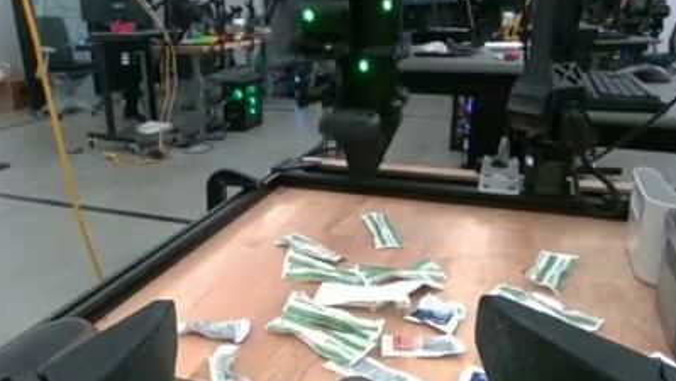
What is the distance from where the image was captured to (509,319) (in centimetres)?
9.7

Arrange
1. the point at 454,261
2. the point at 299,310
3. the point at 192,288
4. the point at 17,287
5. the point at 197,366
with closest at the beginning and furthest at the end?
the point at 197,366 < the point at 299,310 < the point at 192,288 < the point at 454,261 < the point at 17,287

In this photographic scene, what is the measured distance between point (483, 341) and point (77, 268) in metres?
2.519

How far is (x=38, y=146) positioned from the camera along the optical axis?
415.5cm

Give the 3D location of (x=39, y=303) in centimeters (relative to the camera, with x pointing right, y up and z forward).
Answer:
(-116.9, -44.4, 200.6)

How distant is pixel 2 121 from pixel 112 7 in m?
1.652

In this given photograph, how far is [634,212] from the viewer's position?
1.868ft

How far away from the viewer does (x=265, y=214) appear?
2.267ft

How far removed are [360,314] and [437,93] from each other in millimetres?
771

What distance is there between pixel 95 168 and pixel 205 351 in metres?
3.817

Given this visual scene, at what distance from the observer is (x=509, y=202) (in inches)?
28.72

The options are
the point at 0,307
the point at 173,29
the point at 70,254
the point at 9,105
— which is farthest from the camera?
the point at 9,105

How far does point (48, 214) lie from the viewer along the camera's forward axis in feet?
9.598

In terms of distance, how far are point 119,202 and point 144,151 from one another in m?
1.140

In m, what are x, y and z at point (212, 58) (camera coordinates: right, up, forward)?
(-1.091, 1.139, 4.714)

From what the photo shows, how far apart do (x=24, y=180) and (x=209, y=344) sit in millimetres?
3539

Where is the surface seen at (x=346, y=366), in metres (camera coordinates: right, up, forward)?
(0.005, -0.126, 0.388)

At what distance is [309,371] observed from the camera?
0.382 meters

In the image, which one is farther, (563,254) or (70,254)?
(70,254)

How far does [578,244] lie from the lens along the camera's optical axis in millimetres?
619

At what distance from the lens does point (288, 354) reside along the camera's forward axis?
40.0 centimetres

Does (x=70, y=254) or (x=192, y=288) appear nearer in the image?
(x=192, y=288)

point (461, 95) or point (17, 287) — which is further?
point (17, 287)
